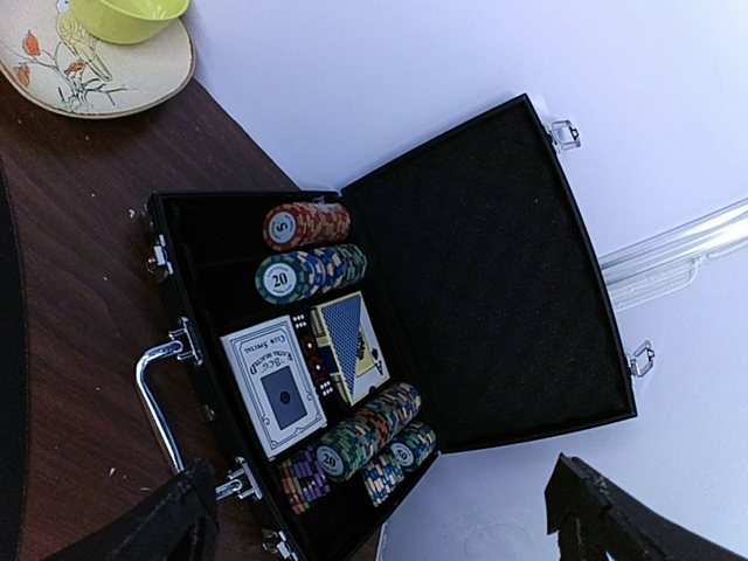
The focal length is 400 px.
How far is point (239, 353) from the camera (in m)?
0.249
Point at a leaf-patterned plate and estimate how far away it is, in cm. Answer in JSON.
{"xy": [74, 75], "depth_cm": 20.9}
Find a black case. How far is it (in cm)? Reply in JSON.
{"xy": [484, 289], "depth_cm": 35.1}
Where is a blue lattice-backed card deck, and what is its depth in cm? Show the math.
Position in the image: (341, 324)
Edge pixels: (333, 301), (365, 395)
Span in the image = √((365 - 333)² + (395 - 301)²) = 99 px
Physical span ≈ 8.8 cm
Depth = focal length · physical span / span in the image = 400 · 8.8 / 99 = 35.6 cm
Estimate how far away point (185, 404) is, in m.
0.231
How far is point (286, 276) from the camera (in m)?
0.310
